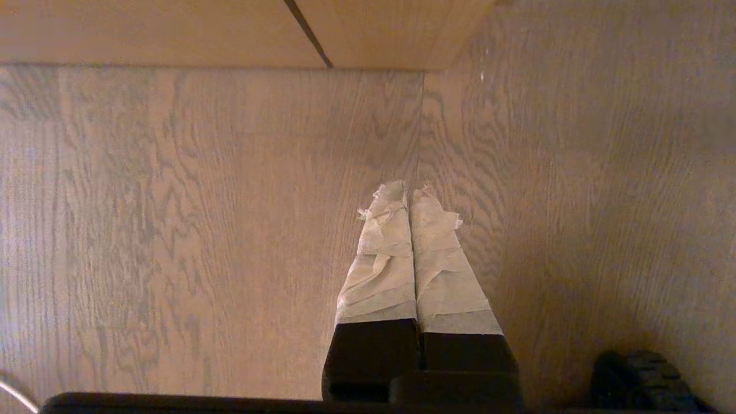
Query: Pixel (152, 71) closer than 1100 millimetres to the lens?
Result: Yes
Query: is pixel (583, 267) closer than 1000 millimetres to the camera
Result: Yes
Query: Is pixel (612, 44) more than 660 millimetres from where the picture was taken?
Result: No
